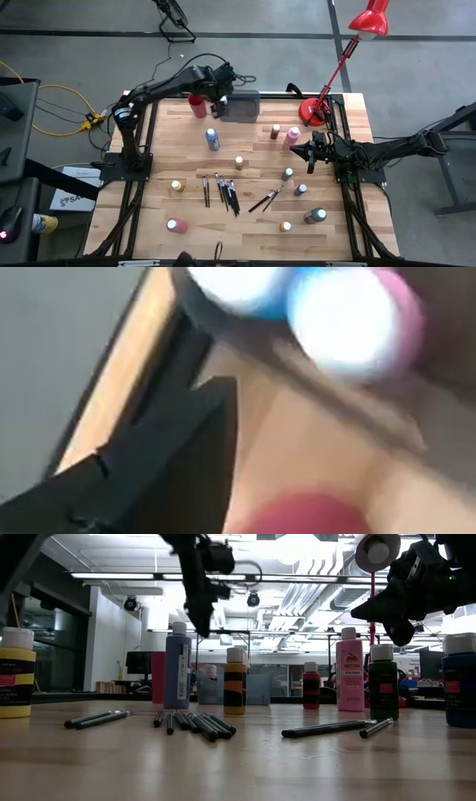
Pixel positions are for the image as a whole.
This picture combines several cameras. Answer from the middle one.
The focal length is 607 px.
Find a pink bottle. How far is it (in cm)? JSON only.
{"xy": [353, 312], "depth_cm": 15.1}
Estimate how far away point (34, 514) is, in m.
0.061
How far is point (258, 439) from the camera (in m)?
0.270
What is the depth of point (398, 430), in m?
0.254
